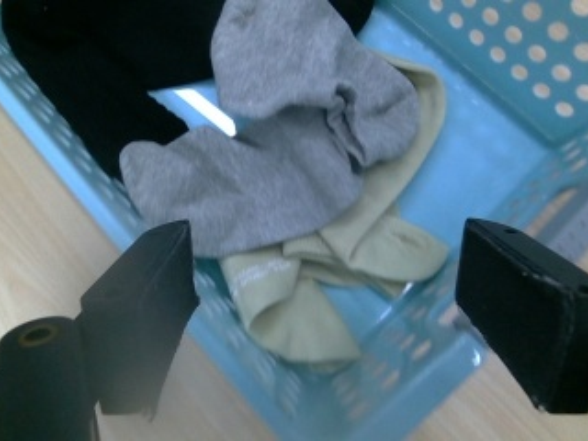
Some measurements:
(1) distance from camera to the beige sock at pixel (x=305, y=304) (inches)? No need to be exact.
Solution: Maybe 8 inches.
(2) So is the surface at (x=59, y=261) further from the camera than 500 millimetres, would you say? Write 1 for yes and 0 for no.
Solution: 0
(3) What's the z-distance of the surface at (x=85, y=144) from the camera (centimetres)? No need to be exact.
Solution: The depth is 18 centimetres.
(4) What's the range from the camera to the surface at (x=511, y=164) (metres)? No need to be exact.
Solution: Approximately 0.22 metres.
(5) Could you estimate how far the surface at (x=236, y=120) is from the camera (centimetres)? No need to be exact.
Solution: I'd say 23 centimetres.
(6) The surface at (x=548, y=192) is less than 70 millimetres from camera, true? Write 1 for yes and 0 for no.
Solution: 0
